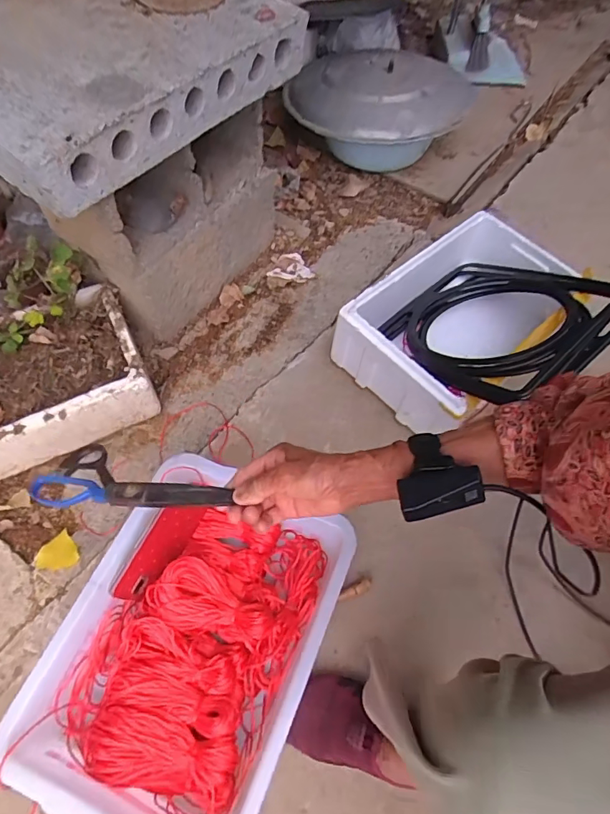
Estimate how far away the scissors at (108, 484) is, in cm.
55.3
